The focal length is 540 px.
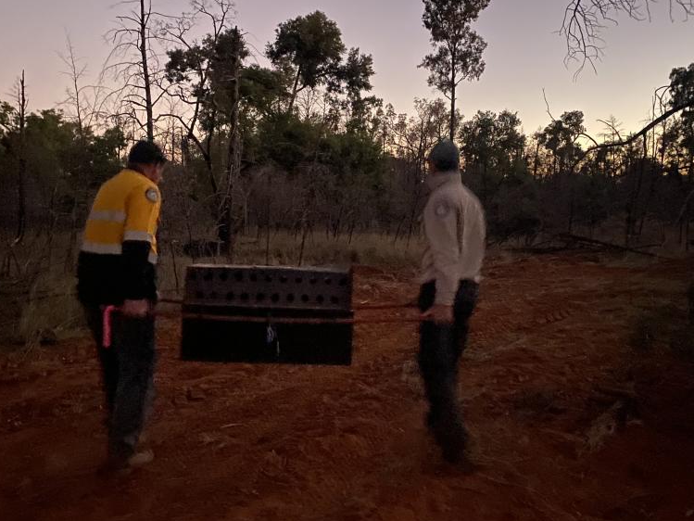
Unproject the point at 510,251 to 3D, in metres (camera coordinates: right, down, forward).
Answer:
(6.61, -0.35, 21.74)

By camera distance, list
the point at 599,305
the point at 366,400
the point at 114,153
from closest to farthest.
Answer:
the point at 366,400, the point at 599,305, the point at 114,153

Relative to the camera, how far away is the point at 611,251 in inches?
797

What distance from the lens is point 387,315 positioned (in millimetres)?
9630

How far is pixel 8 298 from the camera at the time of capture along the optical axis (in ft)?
25.6

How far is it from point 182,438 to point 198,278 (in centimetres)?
132

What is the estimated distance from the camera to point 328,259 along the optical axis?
16070 millimetres

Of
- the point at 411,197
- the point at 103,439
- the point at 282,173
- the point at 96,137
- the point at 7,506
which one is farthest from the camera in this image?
the point at 411,197

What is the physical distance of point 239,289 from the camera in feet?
12.2

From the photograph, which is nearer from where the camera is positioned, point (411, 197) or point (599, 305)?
point (599, 305)

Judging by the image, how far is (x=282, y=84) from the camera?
18.5 m

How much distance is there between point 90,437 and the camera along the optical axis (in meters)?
4.13

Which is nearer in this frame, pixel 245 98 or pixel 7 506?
pixel 7 506

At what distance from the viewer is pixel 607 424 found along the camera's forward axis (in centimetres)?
417

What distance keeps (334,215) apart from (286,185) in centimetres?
238

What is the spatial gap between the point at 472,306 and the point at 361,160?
1924 centimetres

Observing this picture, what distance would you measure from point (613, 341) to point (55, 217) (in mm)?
10784

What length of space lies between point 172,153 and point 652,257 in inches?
617

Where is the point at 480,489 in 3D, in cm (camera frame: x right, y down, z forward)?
(81, 140, 325)

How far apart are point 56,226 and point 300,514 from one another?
1203cm

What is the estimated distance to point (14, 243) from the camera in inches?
401

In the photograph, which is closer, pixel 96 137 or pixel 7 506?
pixel 7 506

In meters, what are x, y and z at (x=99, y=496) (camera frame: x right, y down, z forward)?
(-1.45, 1.38, 3.18)
